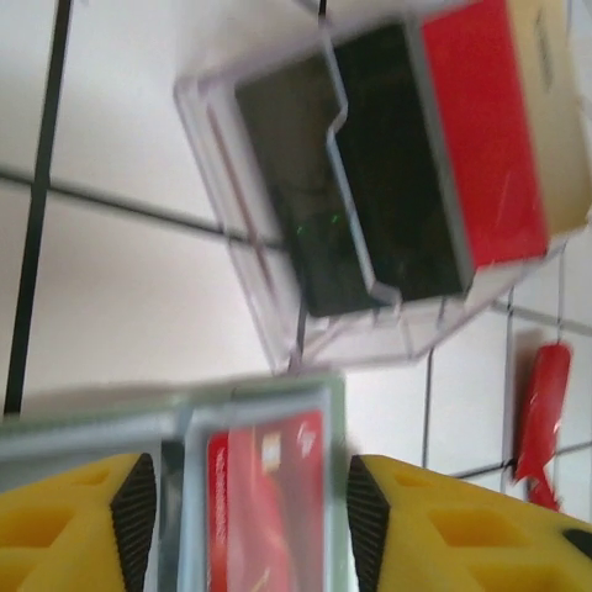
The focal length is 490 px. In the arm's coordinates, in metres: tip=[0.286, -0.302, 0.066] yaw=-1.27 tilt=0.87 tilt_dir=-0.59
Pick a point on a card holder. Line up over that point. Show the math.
Card holder: pixel (284, 197)
Going straight down, the gripper lands at: (112, 427)
Error right in the picture ≈ 0.056 m
Error up in the picture ≈ 0.072 m
Picture right, in the arm's axes = (cos(yaw), sin(yaw)) = (cos(-1.27), sin(-1.27)) = (0.296, -0.955)
Picture up, in the arm's axes = (-sin(yaw), cos(yaw)) = (0.955, 0.296)
Move = error right × picture right + error up × picture up = 0.056 × (0.296, -0.955) + 0.072 × (0.955, 0.296) = (0.085, -0.032) m
New position = tip + move = (0.286, -0.302) + (0.085, -0.032) = (0.371, -0.334) m
Distance to move = √(0.085² + (-0.032)²) = 0.091 m
Lined up to begin with (within 0.02 m)? 0.091 ≥ 0.02, so no
